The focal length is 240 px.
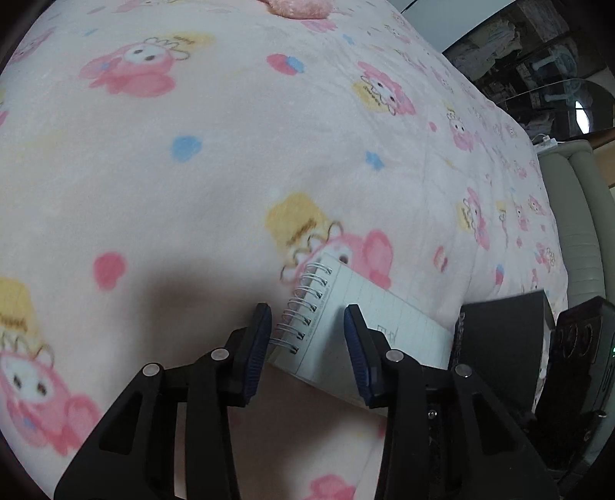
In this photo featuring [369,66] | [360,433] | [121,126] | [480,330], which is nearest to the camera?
[121,126]

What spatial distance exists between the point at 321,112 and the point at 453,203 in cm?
16.5

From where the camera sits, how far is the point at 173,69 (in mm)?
101

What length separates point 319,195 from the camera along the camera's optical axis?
144 mm

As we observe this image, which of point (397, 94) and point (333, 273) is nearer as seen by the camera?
point (333, 273)

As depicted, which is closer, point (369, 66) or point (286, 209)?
point (286, 209)

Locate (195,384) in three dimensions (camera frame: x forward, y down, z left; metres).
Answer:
(0.061, 0.042, 0.035)

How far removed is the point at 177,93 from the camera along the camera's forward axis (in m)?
0.103

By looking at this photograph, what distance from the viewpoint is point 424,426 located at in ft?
0.143

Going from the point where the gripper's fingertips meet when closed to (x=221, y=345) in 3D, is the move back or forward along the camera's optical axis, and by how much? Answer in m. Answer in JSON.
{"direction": "back", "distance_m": 0.029}

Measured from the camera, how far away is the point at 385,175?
17.4cm

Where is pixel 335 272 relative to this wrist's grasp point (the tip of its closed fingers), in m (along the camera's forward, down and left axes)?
(0.002, -0.023, -0.017)

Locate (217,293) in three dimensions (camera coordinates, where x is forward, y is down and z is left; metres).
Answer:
(0.105, 0.020, 0.042)

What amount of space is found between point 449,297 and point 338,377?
13.7cm

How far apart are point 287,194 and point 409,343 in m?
0.126

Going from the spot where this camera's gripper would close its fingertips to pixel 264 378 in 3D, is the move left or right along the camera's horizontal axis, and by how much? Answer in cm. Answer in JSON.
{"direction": "left", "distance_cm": 2.1}

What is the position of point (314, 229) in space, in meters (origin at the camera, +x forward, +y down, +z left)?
(0.139, -0.012, -0.006)

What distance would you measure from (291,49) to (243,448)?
11.54 inches

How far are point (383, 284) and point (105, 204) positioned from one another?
0.167 m

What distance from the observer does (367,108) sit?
18.3 centimetres

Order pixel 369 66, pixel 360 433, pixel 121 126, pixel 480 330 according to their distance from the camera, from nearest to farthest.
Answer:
pixel 121 126, pixel 360 433, pixel 480 330, pixel 369 66

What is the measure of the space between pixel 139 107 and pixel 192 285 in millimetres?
107

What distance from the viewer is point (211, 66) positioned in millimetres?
116

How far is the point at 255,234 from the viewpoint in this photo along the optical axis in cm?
12.0

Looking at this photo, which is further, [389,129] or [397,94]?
[397,94]

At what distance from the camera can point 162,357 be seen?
0.280 feet

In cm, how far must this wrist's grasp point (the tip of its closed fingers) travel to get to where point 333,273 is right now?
2.7
